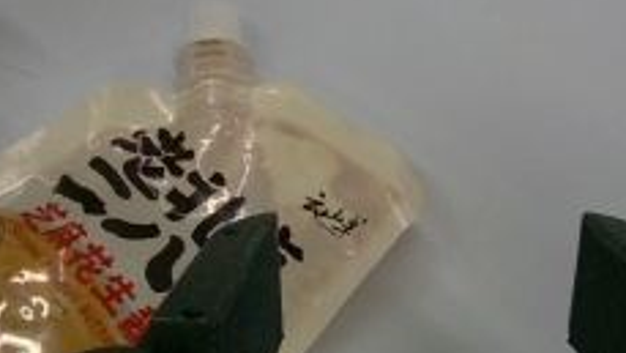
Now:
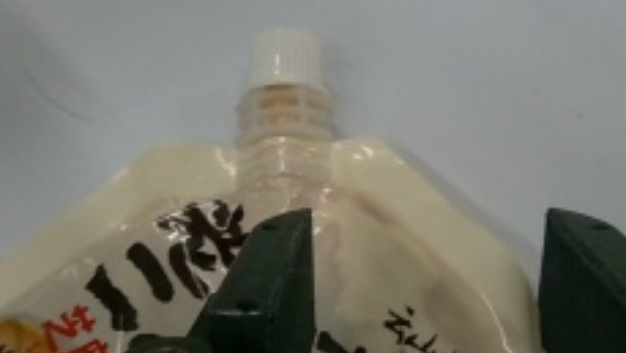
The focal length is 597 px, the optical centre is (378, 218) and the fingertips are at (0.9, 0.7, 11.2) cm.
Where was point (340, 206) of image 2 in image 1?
[262, 131]
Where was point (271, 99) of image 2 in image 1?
[204, 51]
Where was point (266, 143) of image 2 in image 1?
[200, 84]
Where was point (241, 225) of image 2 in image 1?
[183, 145]
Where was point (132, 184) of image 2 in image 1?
[86, 117]
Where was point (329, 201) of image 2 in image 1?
[254, 128]
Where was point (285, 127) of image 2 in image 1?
[215, 71]
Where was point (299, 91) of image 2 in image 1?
[227, 46]
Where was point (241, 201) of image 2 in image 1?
[182, 128]
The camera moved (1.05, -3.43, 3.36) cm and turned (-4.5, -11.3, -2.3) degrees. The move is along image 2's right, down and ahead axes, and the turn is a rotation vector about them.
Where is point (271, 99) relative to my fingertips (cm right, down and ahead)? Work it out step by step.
Same point in image 1: (204, 51)
Lens distortion: small
With the camera's turn undone = (204, 51) rotated by (4.5, 11.3, 2.3) degrees = (331, 2)
Shift in y = 2 − 99 = -97 px
Pixels from centre = 2 − 218 = -216 px
Depth = (focal length × move down − pixels from centre × move ahead) ÷ shift = (597 × (-3.43) − (-216) × 3.36) ÷ (-97) = (-2047.71 − (-725.76)) ÷ (-97) = -1321.95 ÷ (-97) = 13.6 cm
Right of the camera = (x − centre x) × depth ÷ focal length = (271 − 378) × 13.6 ÷ 597 = -2.4 cm
Down from the camera = (y − centre y) × depth ÷ focal length = (99 − 218) × 13.6 ÷ 597 = -2.7 cm
Offset = (right, down, depth) − fingertips = (-2.4, -2.7, 13.6) − (0.9, 0.7, 11.2) = (-3.3, -3.4, 2.4) cm
Between the fingers? no
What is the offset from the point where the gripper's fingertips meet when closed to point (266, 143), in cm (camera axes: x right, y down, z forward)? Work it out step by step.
Same point in image 1: (200, 84)
Lens distortion: small
With the camera's turn undone = (200, 84) rotated by (4.5, 11.3, 2.3) degrees = (327, 35)
Shift in y = 35 − 143 = -108 px
Pixels from centre = 35 − 218 = -183 px
Depth = (focal length × move down − pixels from centre × move ahead) ÷ shift = (597 × (-3.43) − (-183) × 3.36) ÷ (-108) = (-2047.71 − (-614.88)) ÷ (-108) = -1432.83 ÷ (-108) = 13.3 cm
Right of the camera = (x − centre x) × depth ÷ focal length = (266 − 378) × 13.3 ÷ 597 = -2.5 cm
Down from the camera = (y − centre y) × depth ÷ focal length = (143 − 218) × 13.3 ÷ 597 = -1.7 cm
Offset = (right, down, depth) − fingertips = (-2.5, -1.7, 13.3) − (0.9, 0.7, 11.2) = (-3.4, -2.4, 2.1) cm
Between the fingers? no
